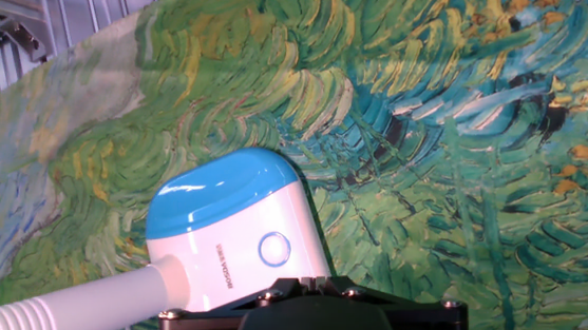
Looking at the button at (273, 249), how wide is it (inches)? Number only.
1.0
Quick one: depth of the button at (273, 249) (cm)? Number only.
36.2
